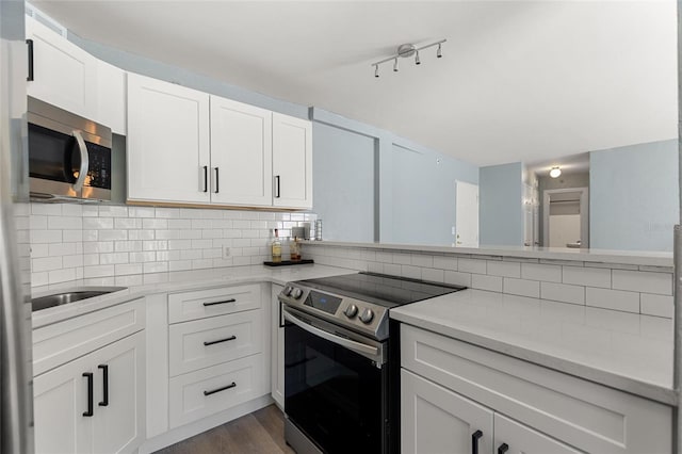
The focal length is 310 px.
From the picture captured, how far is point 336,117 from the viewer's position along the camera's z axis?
10.9ft

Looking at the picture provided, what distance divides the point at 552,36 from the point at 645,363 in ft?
6.88

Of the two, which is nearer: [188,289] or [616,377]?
[616,377]

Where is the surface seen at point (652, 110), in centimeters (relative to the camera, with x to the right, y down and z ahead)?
(324, -121, 319)

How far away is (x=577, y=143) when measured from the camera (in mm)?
4410

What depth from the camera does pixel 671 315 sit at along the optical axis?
1.07 m

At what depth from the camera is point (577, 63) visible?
2281 millimetres

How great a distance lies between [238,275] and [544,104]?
3.27 meters

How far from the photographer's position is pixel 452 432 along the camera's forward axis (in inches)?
39.7

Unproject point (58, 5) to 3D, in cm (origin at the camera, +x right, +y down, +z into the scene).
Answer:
(-154, -120, 167)

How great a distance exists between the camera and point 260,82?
2588 millimetres

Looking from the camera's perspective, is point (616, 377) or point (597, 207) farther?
point (597, 207)

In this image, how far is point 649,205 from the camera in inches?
176

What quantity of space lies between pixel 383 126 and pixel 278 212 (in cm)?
180

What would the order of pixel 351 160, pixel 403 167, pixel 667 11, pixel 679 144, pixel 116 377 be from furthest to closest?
1. pixel 403 167
2. pixel 351 160
3. pixel 667 11
4. pixel 116 377
5. pixel 679 144

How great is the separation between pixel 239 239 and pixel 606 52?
3057 mm

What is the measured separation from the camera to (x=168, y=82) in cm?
217

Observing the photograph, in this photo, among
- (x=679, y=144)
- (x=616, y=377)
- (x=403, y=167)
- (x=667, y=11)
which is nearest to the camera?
(x=679, y=144)

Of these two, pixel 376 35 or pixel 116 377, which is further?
pixel 376 35

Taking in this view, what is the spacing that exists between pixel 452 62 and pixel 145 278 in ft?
8.61

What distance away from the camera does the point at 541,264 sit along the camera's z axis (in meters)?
1.36

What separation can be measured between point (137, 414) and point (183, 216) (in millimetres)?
1280

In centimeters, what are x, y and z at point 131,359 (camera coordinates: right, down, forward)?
(-106, 67, 155)
